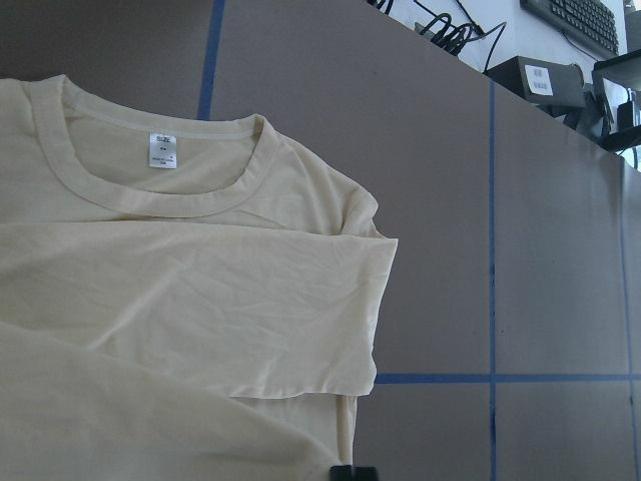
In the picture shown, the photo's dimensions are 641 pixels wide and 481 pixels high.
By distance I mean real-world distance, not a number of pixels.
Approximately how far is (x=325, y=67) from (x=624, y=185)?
714 millimetres

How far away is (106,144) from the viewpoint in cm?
33.4

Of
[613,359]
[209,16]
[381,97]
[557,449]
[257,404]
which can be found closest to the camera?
[257,404]

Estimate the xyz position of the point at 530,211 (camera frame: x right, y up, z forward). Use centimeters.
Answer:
(30.1, 4.5, 67.0)

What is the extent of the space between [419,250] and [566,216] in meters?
0.353

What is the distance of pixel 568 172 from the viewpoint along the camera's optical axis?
75.6cm

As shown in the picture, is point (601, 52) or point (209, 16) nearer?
point (209, 16)

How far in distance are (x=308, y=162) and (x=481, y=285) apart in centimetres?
28.1

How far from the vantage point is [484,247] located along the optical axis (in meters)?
0.592

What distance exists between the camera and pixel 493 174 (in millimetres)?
625

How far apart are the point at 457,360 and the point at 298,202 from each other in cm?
26.5

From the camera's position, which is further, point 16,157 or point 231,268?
point 231,268

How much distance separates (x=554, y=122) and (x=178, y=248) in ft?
2.156

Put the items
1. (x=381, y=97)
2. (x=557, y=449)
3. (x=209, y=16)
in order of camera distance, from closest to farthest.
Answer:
(x=209, y=16) < (x=381, y=97) < (x=557, y=449)

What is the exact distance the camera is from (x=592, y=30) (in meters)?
1.106

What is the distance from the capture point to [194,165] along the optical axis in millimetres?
371

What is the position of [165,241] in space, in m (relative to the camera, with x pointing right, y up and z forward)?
(-0.116, 0.002, 0.348)

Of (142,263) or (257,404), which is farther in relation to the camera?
(257,404)

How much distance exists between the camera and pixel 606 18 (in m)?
1.174

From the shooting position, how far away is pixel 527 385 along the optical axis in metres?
0.606

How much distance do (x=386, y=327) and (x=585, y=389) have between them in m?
0.421

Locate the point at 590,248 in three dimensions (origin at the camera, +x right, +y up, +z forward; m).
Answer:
(0.444, -0.008, 0.767)

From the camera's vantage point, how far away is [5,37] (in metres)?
0.304
